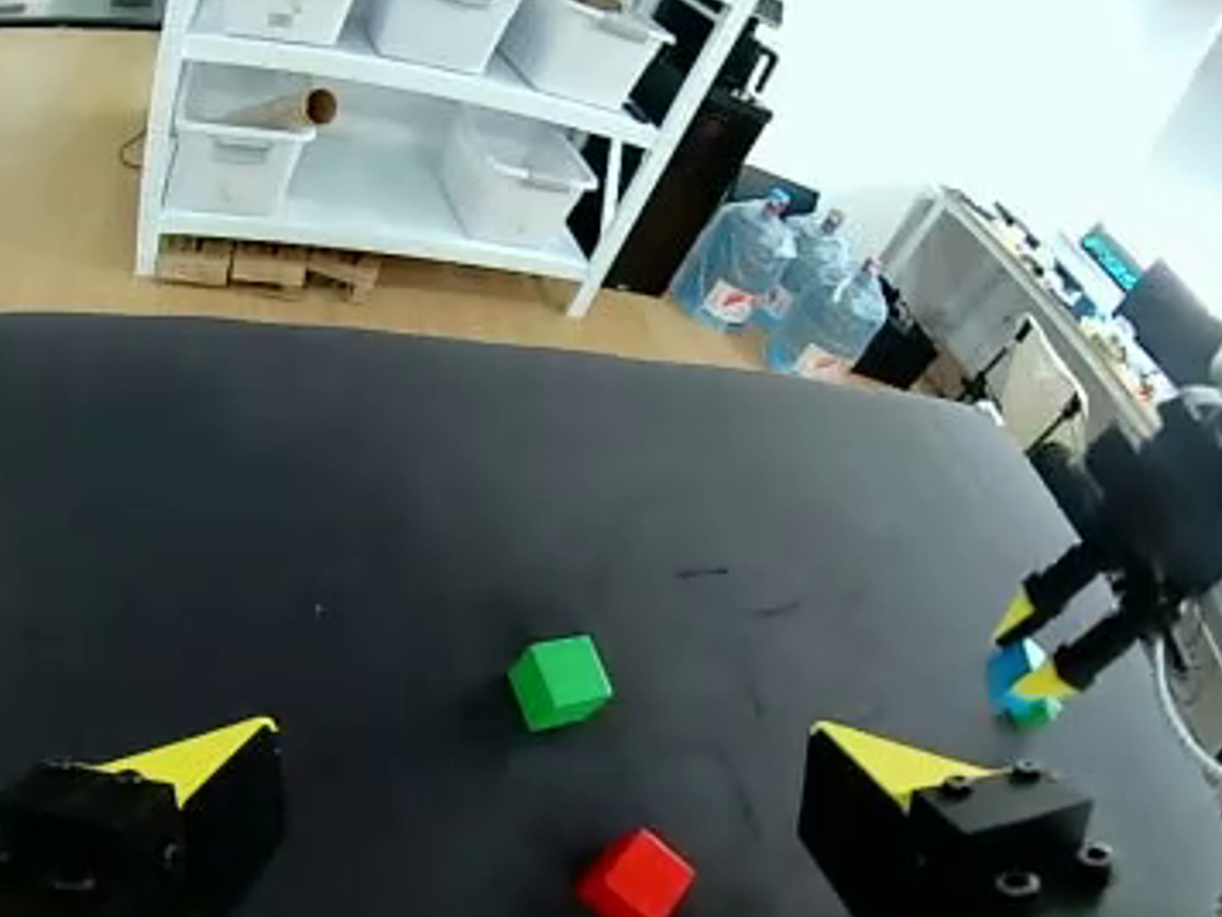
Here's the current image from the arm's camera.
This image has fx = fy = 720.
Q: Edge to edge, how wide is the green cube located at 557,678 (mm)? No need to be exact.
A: 40 mm.
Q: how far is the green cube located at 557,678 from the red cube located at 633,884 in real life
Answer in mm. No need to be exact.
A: 92 mm.
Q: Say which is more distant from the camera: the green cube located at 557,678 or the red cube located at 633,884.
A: The green cube.
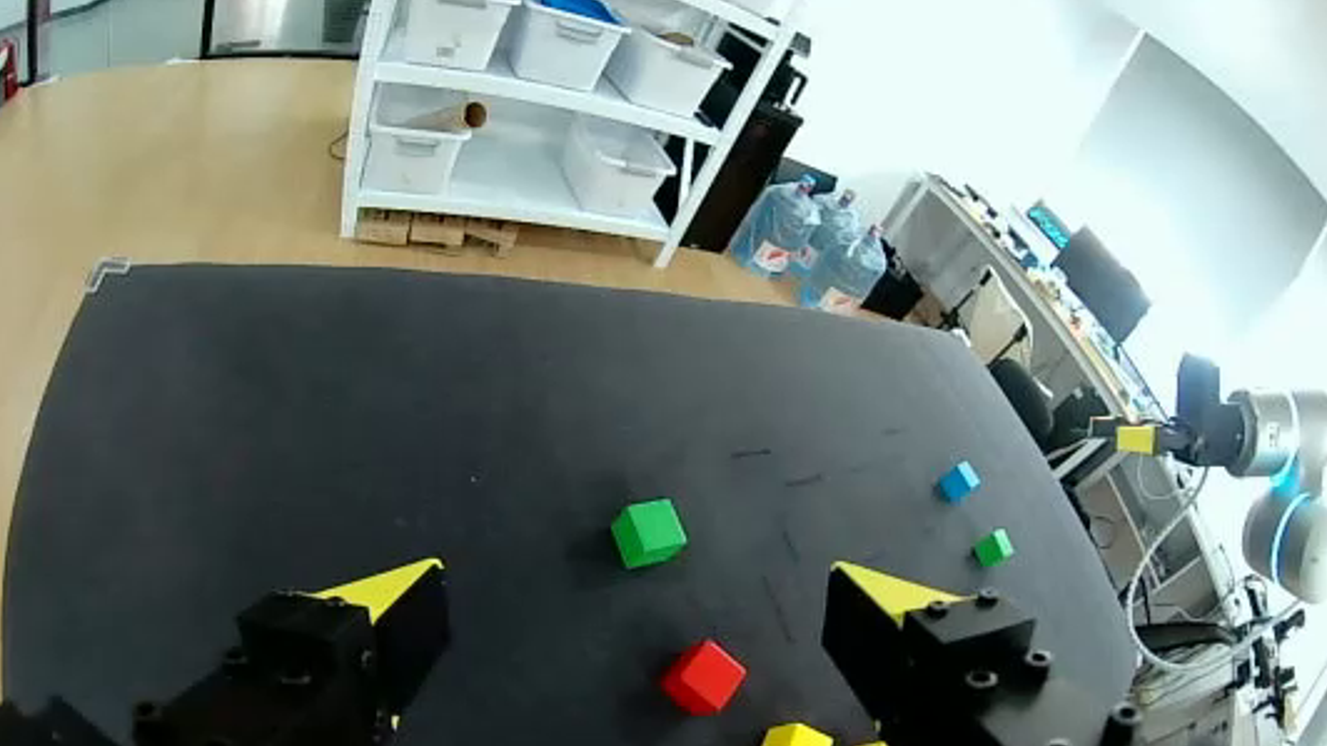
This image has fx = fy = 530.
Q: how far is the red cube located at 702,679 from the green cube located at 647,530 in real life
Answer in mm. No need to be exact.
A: 92 mm.
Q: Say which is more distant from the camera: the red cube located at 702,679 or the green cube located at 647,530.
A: The green cube.
